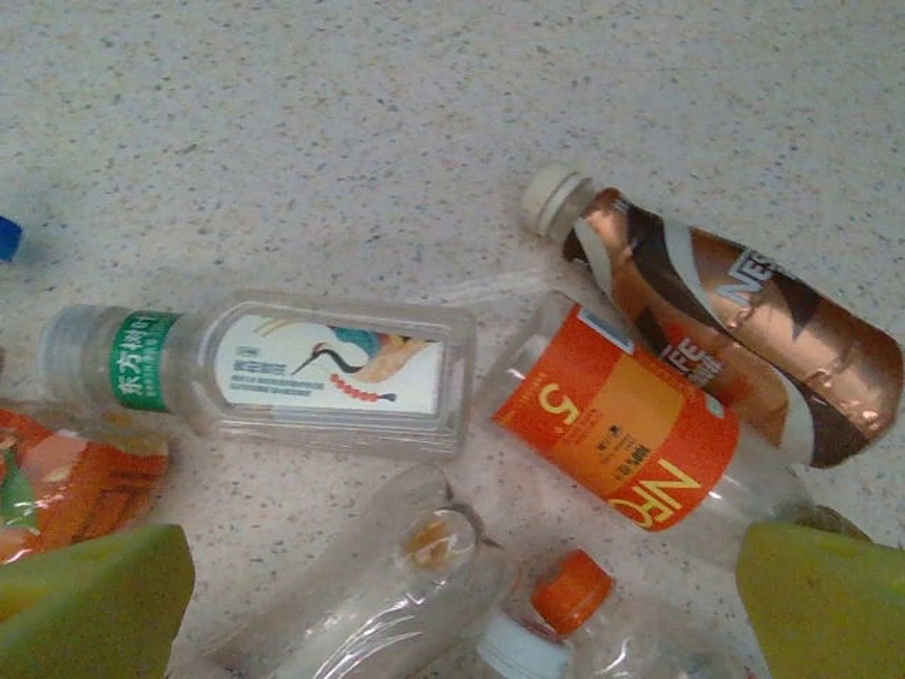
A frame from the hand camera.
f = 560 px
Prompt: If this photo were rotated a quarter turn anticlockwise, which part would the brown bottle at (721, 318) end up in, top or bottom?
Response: top

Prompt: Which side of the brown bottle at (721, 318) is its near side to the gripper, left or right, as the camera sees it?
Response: left

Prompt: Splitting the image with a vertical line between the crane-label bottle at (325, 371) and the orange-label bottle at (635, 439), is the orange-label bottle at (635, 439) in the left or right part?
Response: right

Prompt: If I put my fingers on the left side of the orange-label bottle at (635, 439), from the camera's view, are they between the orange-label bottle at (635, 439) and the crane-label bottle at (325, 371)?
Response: yes

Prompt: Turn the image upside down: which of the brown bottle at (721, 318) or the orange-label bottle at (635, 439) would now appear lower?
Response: the brown bottle

